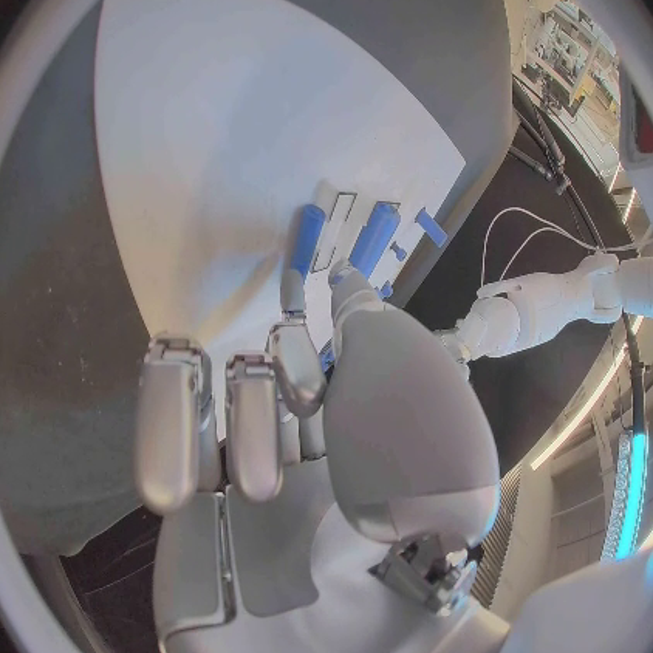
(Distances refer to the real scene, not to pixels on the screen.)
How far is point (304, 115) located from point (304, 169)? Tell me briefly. Looks like 2.5 cm.
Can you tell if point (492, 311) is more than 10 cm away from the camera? Yep.
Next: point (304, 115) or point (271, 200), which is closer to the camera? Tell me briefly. point (304, 115)
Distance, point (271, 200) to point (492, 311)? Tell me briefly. Estimated: 39.5 cm.
